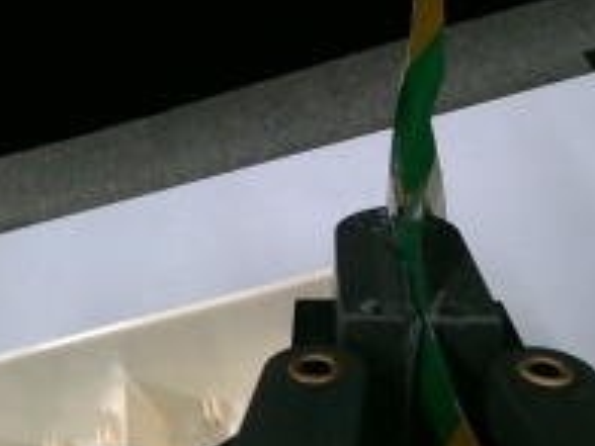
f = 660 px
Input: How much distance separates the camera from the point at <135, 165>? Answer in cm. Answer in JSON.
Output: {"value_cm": 132.5}
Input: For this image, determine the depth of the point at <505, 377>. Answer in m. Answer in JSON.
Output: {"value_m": 0.068}
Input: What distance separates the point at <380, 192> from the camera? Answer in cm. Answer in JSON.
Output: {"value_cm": 37.8}
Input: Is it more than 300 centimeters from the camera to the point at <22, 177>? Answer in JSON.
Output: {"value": false}
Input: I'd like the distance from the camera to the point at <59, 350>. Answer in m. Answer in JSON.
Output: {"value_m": 0.249}
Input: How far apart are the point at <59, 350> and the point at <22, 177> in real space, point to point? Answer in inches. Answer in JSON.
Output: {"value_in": 48.1}
